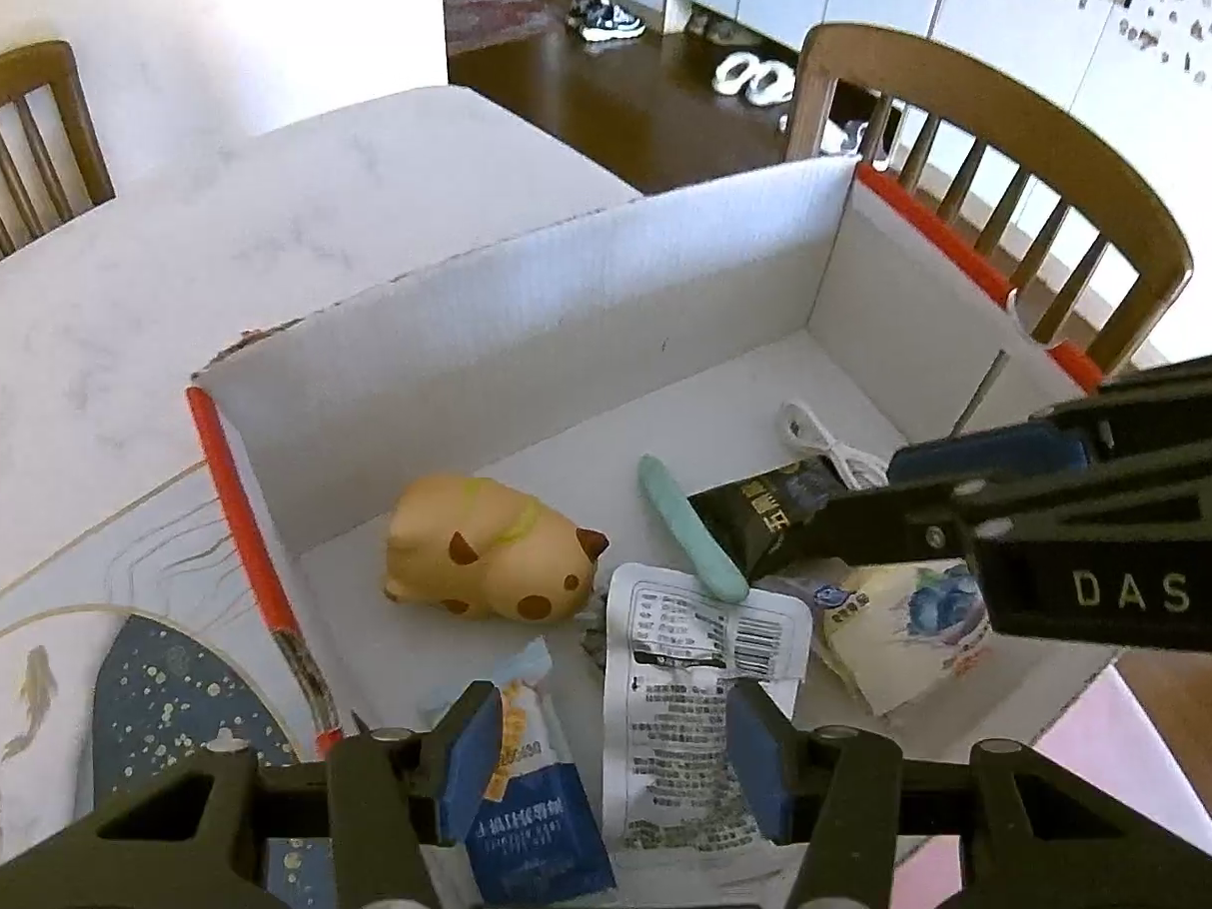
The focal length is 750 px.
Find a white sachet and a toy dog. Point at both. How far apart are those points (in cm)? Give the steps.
White sachet: pixel (693, 704), depth ≈ 23.1 cm
Toy dog: pixel (489, 549), depth ≈ 24.8 cm
Gap across the image ≈ 8.3 cm
Depth gap = 24.8 - 23.1 = 1.7 cm
Distance = √(gap across the image² + depth gap²) = √(8.3² + 1.7²) = 8.5 cm
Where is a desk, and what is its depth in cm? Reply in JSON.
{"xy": [24, 355], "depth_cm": 34.0}
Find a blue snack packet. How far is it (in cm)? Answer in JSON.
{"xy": [539, 829], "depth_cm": 22.0}
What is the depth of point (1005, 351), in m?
0.260
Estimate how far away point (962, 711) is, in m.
0.260
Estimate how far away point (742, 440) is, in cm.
33.2
